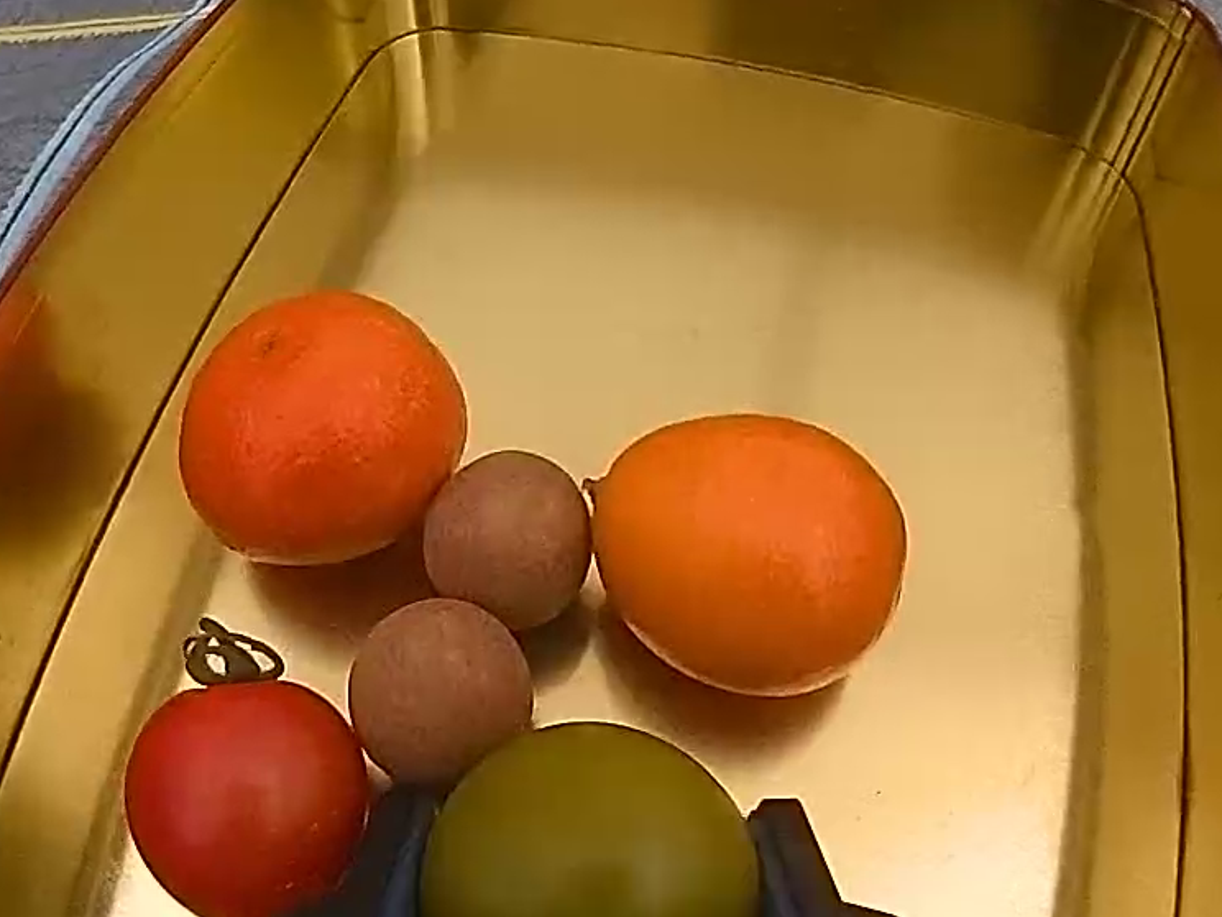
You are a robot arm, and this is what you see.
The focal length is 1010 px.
Swinging the camera right or left would put the orange at 319,431 farther from the centre of view. Which is it?
(A) left
(B) right
-> B
If y counts upward from the bottom of the image, does max(y of the red tomato at 247,786, y of the orange at 319,431) equal the y of the red tomato at 247,786?
(A) no
(B) yes
-> A
If y counts upward from the bottom of the image, does min(y of the orange at 319,431, y of the red tomato at 247,786) equal the y of the orange at 319,431?
(A) yes
(B) no
-> B
After a horizontal flip (left swapped with right), which half of the image would the orange at 319,431 be in, left or right?
(A) right
(B) left
-> A
In an unaltered print of this photo, which half, left or right, should you tell a friend to check for the red tomato at 247,786?
(A) left
(B) right
-> A
